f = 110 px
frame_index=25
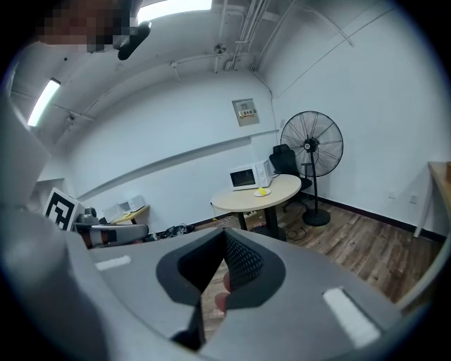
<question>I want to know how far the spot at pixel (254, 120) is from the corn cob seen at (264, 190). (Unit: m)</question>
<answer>1.66 m</answer>
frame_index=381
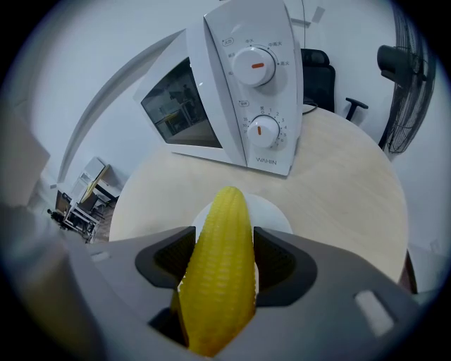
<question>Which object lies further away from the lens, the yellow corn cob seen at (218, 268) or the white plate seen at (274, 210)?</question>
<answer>the white plate</answer>
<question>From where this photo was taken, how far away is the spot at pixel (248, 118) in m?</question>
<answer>0.13 m</answer>
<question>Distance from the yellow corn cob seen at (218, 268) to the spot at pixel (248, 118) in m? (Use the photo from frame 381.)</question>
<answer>0.16 m</answer>
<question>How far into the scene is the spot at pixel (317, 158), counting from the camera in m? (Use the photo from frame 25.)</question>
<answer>1.06 m</answer>
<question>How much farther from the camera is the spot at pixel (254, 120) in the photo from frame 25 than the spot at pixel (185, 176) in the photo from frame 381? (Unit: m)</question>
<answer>1.65 m</answer>
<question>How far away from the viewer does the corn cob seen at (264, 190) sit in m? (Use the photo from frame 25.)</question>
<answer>0.87 m</answer>
